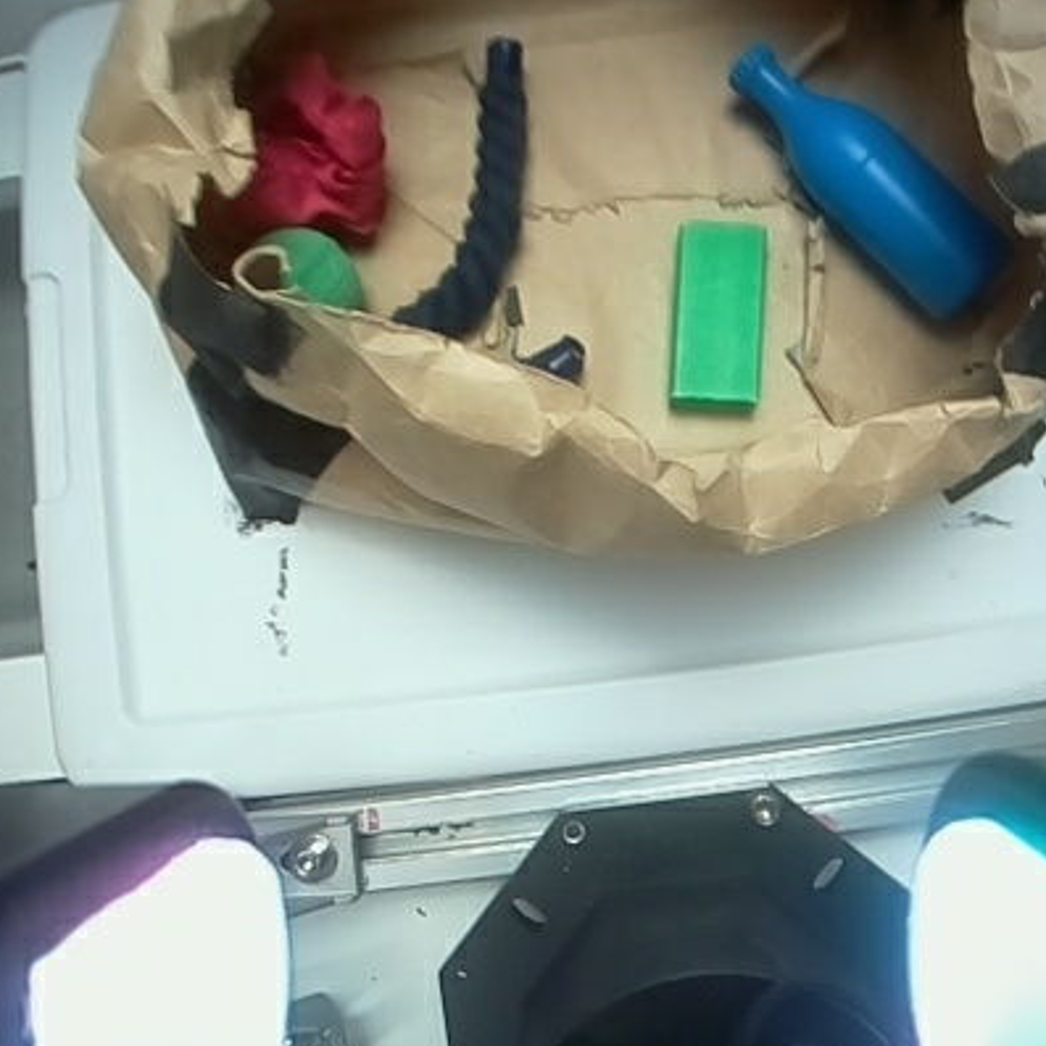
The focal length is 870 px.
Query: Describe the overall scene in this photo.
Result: An open brown paper bag patched with black tape rests on a white plastic surface, with several colourful objects inside it. Below it are a metal rail and a dark, angular piece of equipment. Two gripper fingers with glowing white tips reach in from the bottom corners.
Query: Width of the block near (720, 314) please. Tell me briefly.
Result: The estimated width of the block near (720, 314) is 3.0 cm.
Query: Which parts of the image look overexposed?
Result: The gripper's fingertips
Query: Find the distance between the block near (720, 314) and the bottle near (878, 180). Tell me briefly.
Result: The distance of the block near (720, 314) from the bottle near (878, 180) is about 6.4 cm.
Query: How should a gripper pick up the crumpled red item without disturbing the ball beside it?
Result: Pinch a raised fold near its top and lift it straight up.
